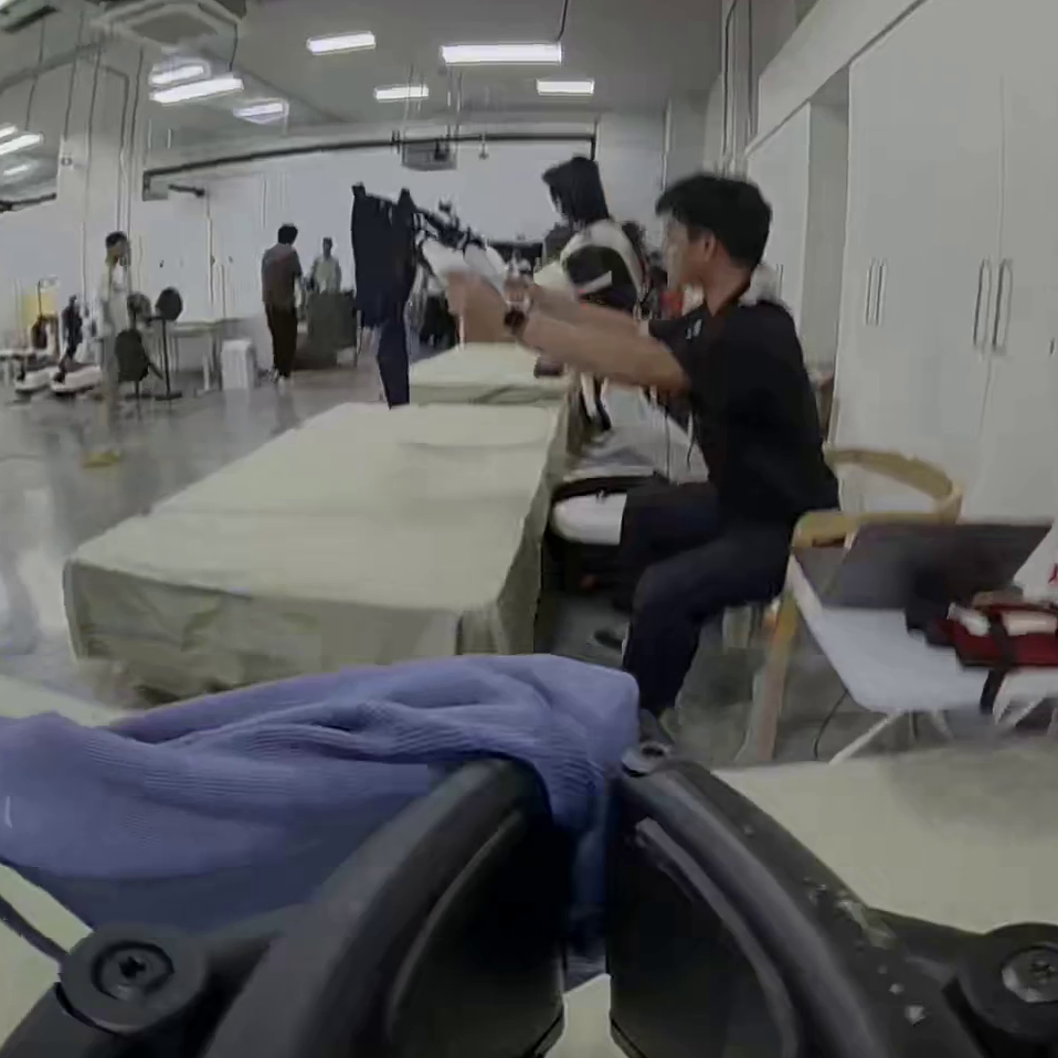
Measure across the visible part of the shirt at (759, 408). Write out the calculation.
Physical span ≈ 26.7 cm
Edge pixels: (694, 435), (812, 387)
Span in pixels = √((812 − 694)² + (435 − 387)²) = 127 px
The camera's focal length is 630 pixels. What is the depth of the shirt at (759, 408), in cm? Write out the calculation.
Distance = focal length × physical span ÷ span in pixels = 630 × 26.7 ÷ 127 = 132.4 cm
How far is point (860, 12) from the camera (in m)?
2.384
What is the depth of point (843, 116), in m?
3.186
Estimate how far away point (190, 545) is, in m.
1.315
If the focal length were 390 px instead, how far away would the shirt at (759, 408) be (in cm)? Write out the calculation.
Distance = focal length × physical span ÷ span in pixels = 390 × 26.7 ÷ 127 = 82.0 cm
